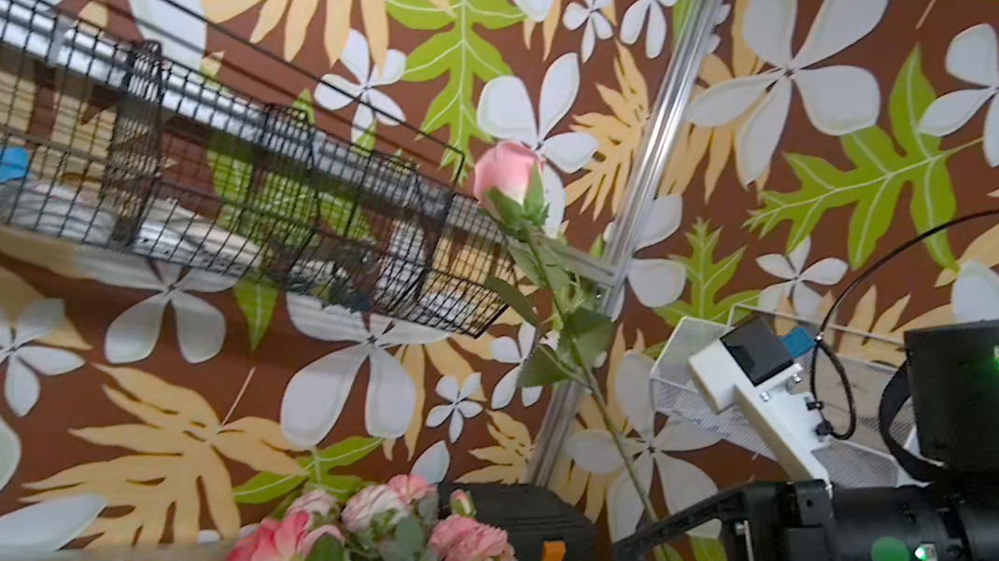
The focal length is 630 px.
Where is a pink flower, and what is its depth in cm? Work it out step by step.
Position in the image: (473, 547)
Opposite edges: (435, 552), (509, 542)
Apparent span = √((509 − 435)² + (552 − 542)²) = 75 px
Real span ≈ 8.0 cm
Depth = focal length × real span ÷ apparent span = 630 × 8.0 ÷ 75 = 67.2 cm
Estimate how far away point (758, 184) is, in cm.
83.2
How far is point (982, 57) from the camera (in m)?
0.670
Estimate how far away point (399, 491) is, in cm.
72.0
